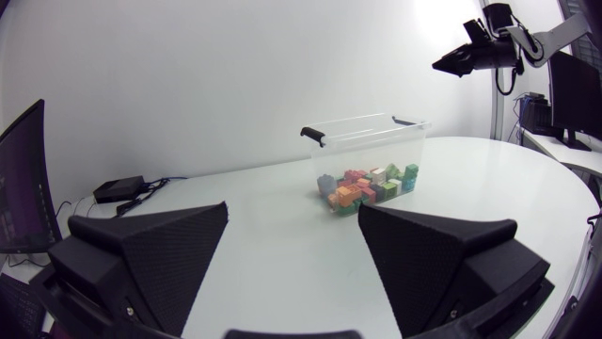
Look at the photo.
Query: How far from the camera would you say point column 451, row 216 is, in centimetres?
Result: 35.0 cm
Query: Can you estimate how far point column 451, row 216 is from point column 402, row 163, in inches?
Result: 6.6 in
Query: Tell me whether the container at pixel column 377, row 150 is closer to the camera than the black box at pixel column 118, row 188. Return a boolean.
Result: true
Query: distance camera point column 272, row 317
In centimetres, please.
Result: 22.7 cm
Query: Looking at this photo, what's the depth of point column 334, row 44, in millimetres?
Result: 727 mm
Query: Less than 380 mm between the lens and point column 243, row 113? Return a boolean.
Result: false
